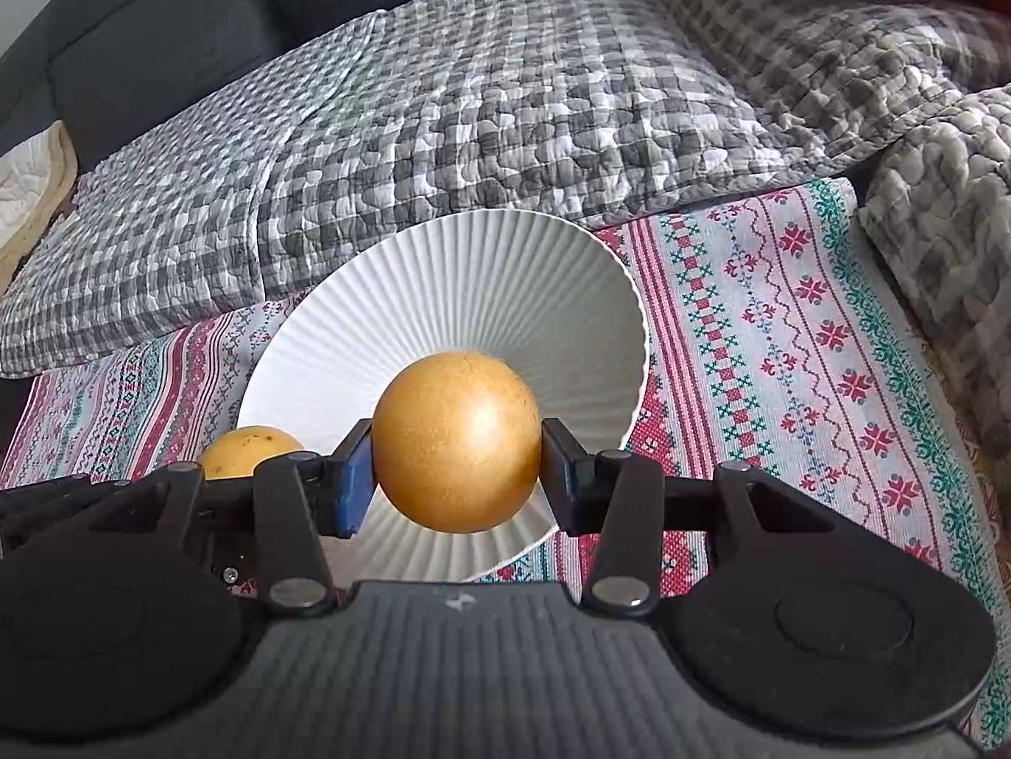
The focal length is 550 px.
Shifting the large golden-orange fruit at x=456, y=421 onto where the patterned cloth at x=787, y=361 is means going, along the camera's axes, 5.8 inches right, 0.0 inches up and 3.7 inches forward.
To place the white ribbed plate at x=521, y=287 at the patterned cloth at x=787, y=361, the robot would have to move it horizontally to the right in the image.
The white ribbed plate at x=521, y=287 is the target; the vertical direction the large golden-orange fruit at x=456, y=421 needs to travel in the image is up.
